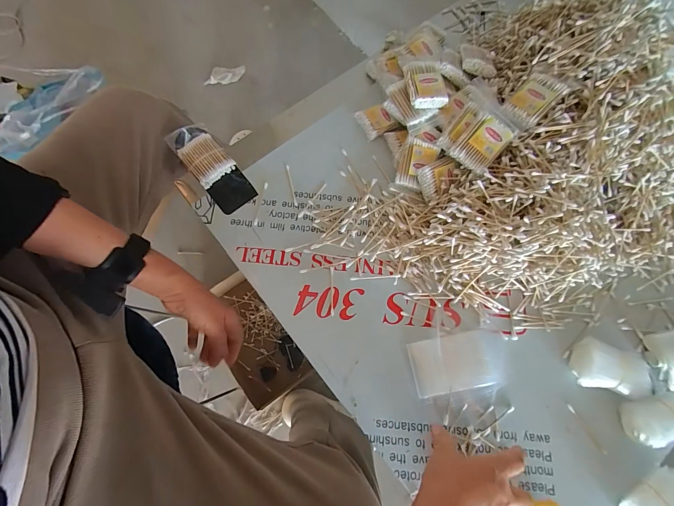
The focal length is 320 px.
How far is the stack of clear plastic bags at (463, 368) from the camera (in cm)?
43.6
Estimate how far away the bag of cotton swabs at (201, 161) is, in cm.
51.3
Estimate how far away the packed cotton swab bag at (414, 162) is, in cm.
49.0
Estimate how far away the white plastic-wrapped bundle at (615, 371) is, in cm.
42.6
